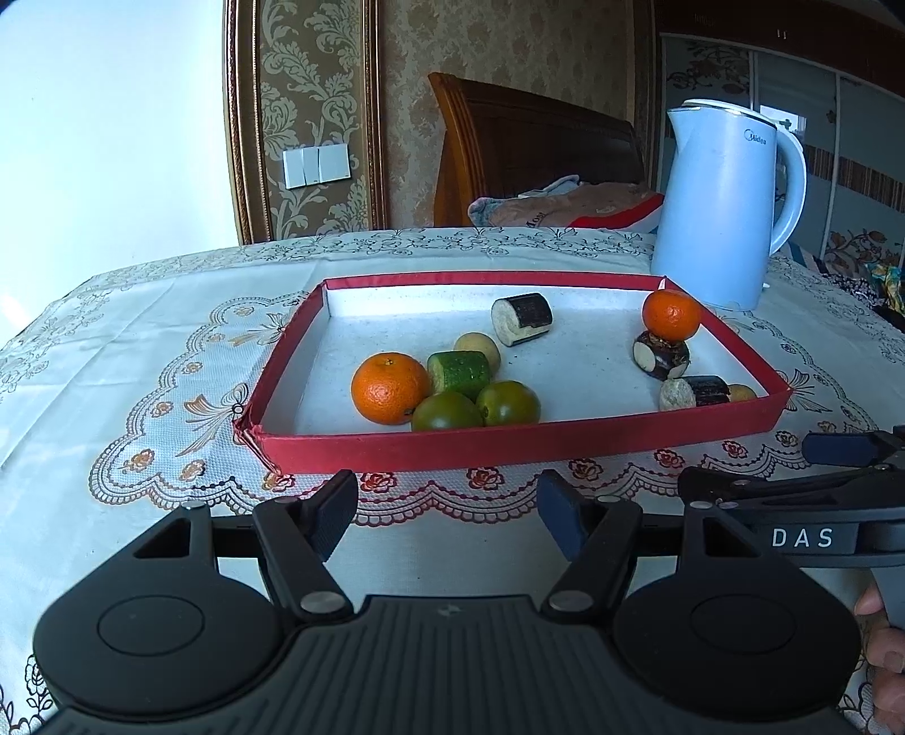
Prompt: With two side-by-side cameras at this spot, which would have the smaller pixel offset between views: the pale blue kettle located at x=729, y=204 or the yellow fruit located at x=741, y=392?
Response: the pale blue kettle

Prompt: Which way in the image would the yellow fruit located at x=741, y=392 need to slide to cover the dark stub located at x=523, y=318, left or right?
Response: left

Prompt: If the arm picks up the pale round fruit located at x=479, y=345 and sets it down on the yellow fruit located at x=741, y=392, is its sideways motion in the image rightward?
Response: yes

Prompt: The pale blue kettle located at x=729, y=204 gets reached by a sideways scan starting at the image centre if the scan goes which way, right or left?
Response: right

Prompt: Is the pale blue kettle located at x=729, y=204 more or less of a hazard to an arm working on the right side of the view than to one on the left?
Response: more

